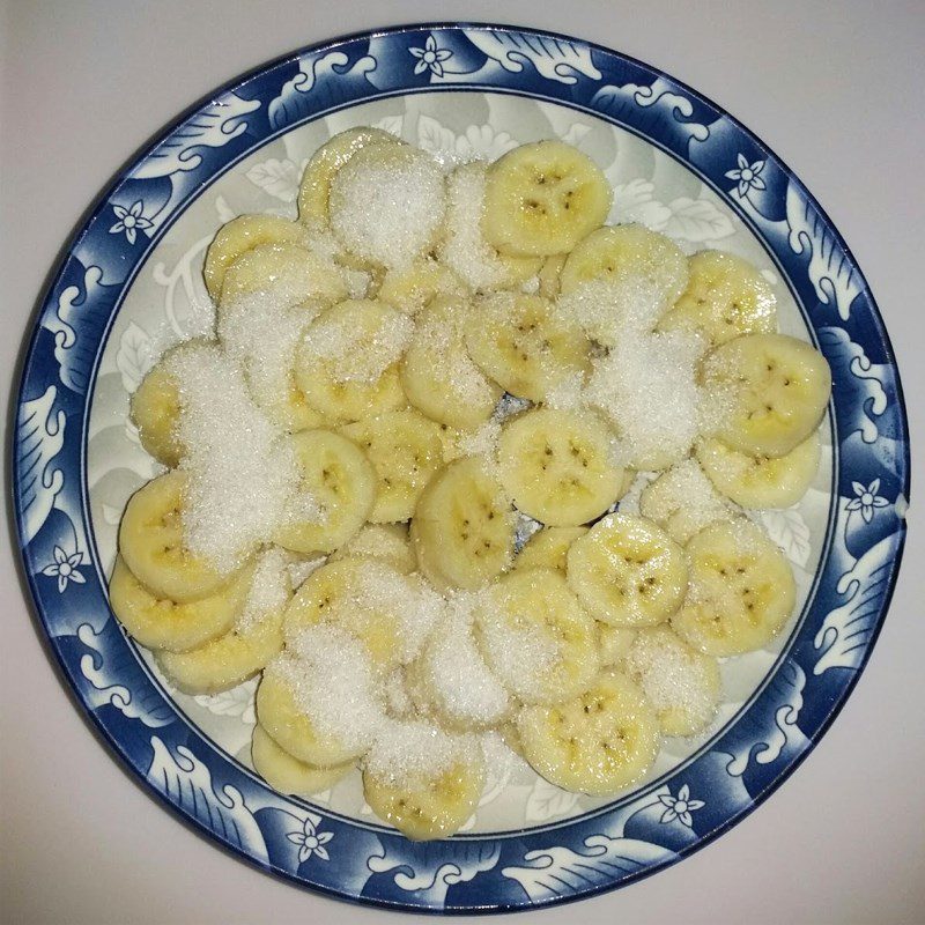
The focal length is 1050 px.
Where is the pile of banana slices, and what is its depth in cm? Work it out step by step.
Position in the image: (451, 475)
Opposite edges: (254, 764), (671, 244)
Span in pixels = √((671 - 254)² + (764 - 244)²) = 667 px
True span ≈ 16.8 cm
Distance = focal length × true span / span in pixels = 1050 × 16.8 / 667 = 26.4 cm
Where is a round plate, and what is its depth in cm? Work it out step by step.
Position in the image: (165, 302)
Opposite edges: (158, 142), (769, 787)
Span in pixels = √((769 - 158)² + (787 - 142)²) = 888 px
True span ≈ 23.1 cm
Distance = focal length × true span / span in pixels = 1050 × 23.1 / 888 = 27.3 cm
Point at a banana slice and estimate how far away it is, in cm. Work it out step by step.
Position in the image: (593, 738)
Opposite edges: (524, 753), (657, 724)
Span in pixels = √((657 - 524)² + (753 - 724)²) = 136 px
True span ≈ 3.5 cm
Distance = focal length × true span / span in pixels = 1050 × 3.5 / 136 = 27.0 cm
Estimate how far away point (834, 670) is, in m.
0.276
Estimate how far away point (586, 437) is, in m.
0.264
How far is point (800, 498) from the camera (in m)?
0.276
